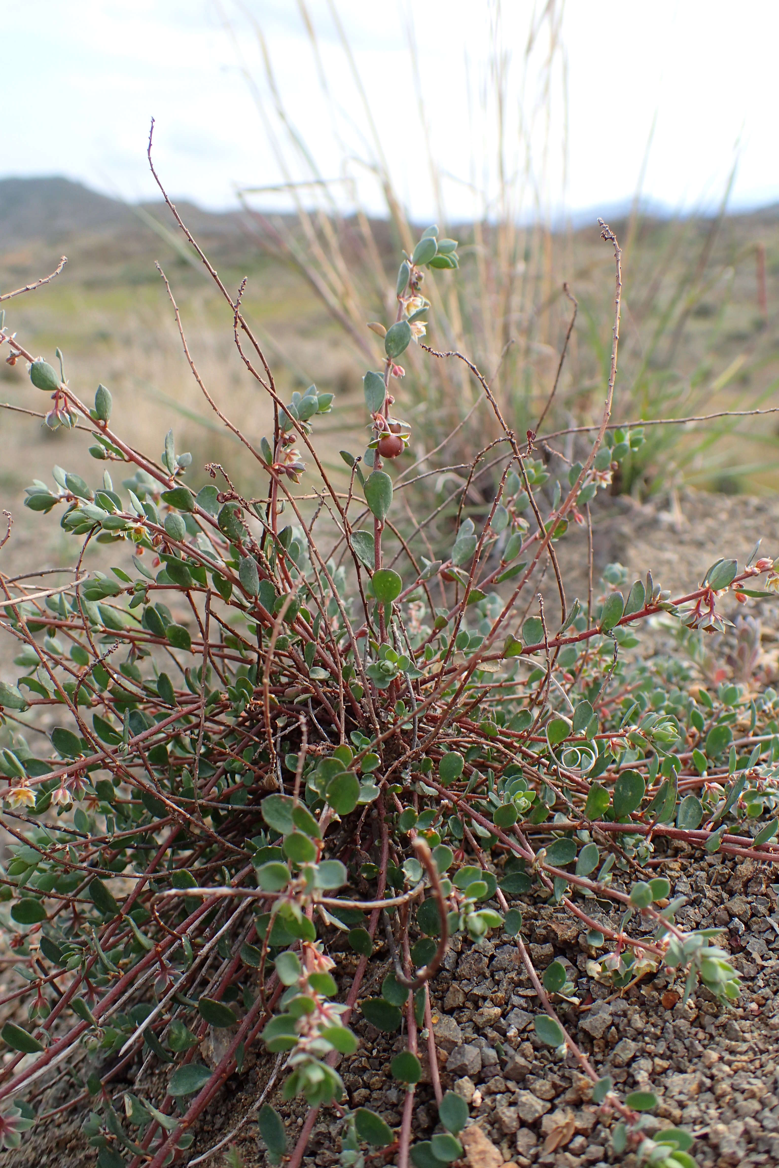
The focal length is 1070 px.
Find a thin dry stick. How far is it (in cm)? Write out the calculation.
Position in the image: (561, 360)
Endpoints: (534, 438), (575, 297)
Size in pixels = √((575 - 534)² + (438 - 297)²) = 147 px
Real size ≈ 4.5 cm
Depth = focal length × real size / size in pixels = 1070 × 4.5 / 147 = 32.8 cm
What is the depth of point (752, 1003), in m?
0.316
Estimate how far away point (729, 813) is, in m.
0.354
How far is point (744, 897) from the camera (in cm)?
35.1
